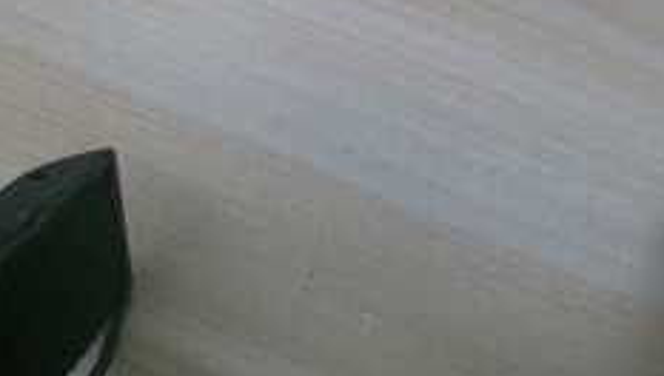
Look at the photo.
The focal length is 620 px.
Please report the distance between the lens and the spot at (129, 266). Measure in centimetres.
roughly 10.0 centimetres
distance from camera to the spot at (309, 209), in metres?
roughly 0.105 metres
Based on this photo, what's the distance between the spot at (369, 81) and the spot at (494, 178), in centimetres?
roughly 2.9 centimetres
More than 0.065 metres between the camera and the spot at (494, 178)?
yes
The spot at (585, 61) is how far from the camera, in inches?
roughly 4.4 inches
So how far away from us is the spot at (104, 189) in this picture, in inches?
roughly 3.0 inches
